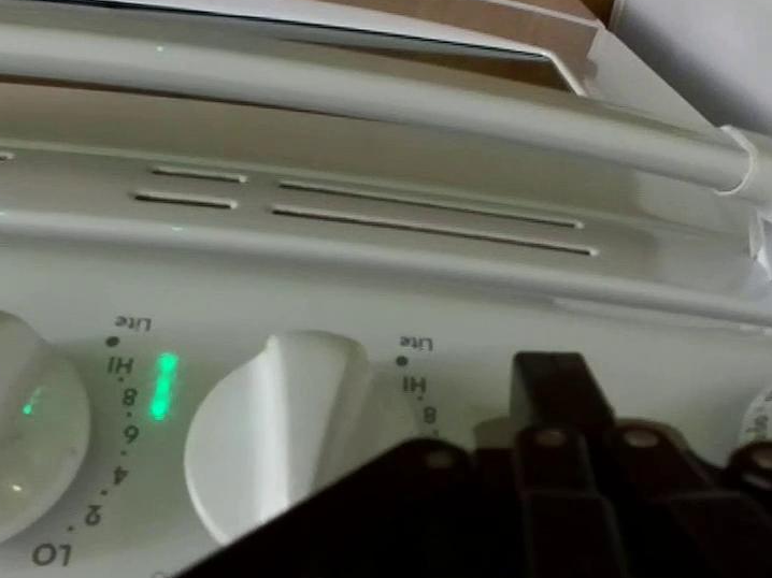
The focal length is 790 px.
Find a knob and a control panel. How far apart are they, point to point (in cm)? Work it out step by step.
Knob: pixel (277, 417), depth ≈ 15.5 cm
Control panel: pixel (29, 265), depth ≈ 20.4 cm
Gap in the image plane ≈ 7.9 cm
Depth gap = 20.4 - 15.5 = 4.9 cm
Distance = sqrt(gap in the image plane^2 + depth gap^2) = sqrt(7.9^2 + 4.9^2) = 9.3 cm
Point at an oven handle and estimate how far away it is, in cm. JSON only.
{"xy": [223, 77], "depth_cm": 22.0}
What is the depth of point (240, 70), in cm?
21.9
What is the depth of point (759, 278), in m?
0.275
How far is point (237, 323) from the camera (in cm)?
19.9
